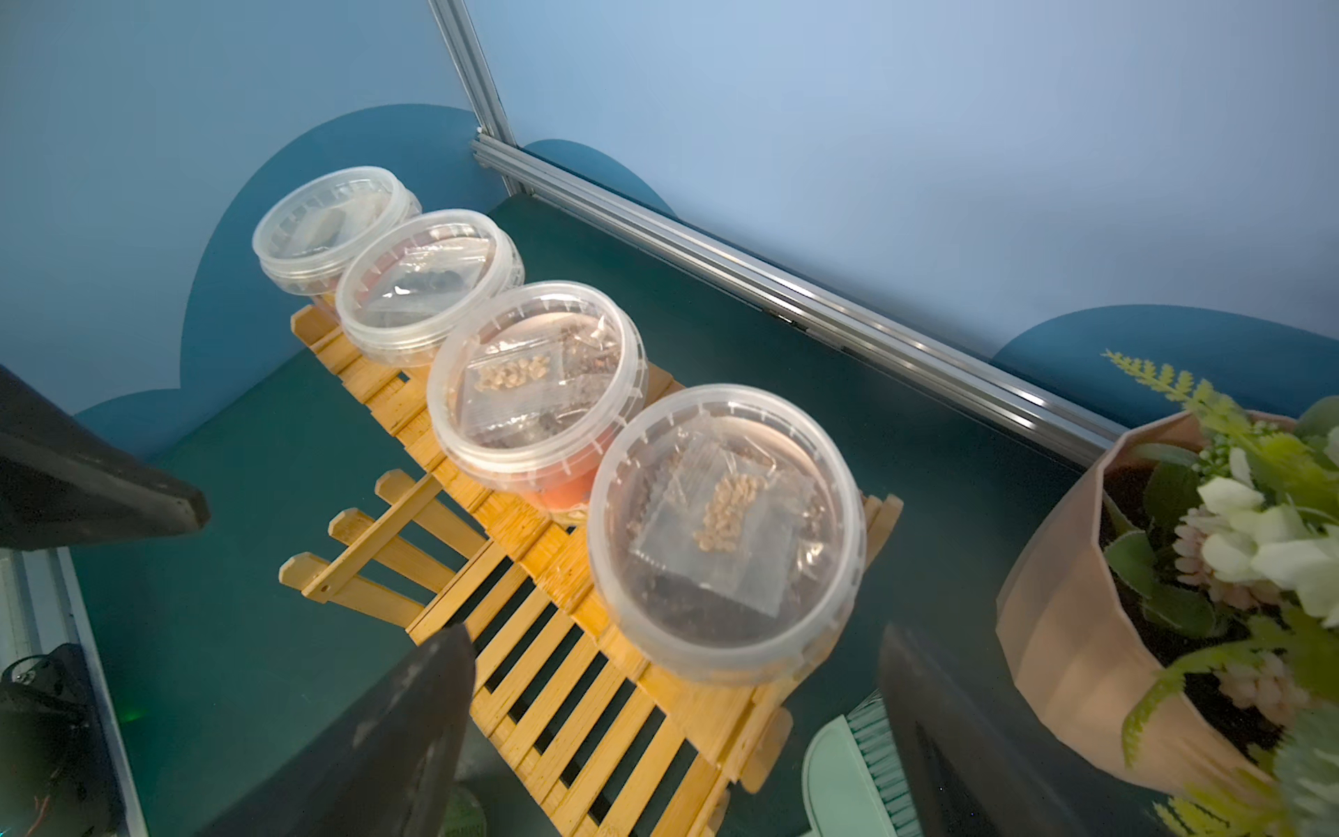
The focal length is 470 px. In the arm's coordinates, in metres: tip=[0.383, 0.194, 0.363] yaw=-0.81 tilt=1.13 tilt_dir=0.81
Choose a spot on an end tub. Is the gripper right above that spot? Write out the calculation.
End tub: pixel (724, 536)
Where the gripper would land: (676, 667)
Error right in the image ≈ 0.012 m
Error up in the image ≈ 0.029 m
Image right, in the arm's axes = (cos(yaw), sin(yaw)) = (cos(-0.81), sin(-0.81)) = (0.689, -0.724)
Image up, in the arm's axes = (-sin(yaw), cos(yaw)) = (0.724, 0.689)
Move = error right × image right + error up × image up = 0.012 × (0.689, -0.724) + 0.029 × (0.724, 0.689) = (0.029, 0.011) m
New position = tip + move = (0.383, 0.194) + (0.029, 0.011) = (0.412, 0.205) m
Distance to move = √(0.029² + 0.011²) = 0.031 m
Lined up (within 0.02 m)? 0.031 ≥ 0.02, so no
